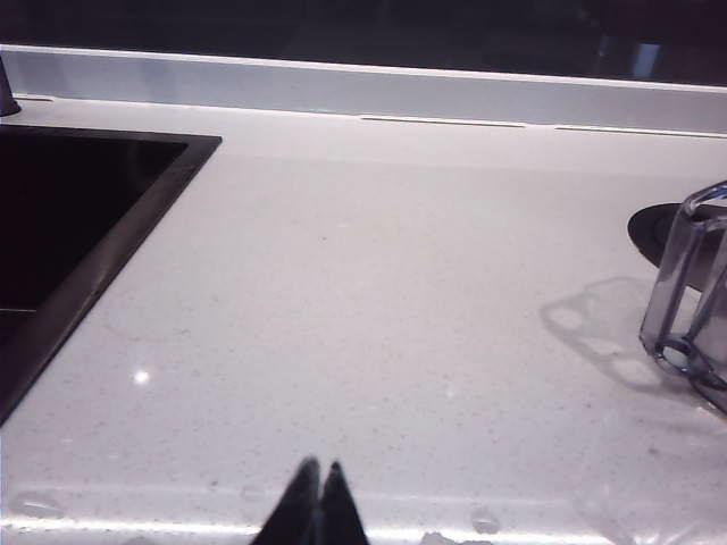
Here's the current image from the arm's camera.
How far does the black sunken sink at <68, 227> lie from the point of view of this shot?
35.3 cm

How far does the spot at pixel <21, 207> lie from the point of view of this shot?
37.7 cm

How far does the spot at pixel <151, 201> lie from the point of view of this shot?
38.8 cm

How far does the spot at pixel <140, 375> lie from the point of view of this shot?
23.5 cm

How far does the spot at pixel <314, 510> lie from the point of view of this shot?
18.3 cm

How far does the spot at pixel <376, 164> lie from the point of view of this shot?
48.1 cm

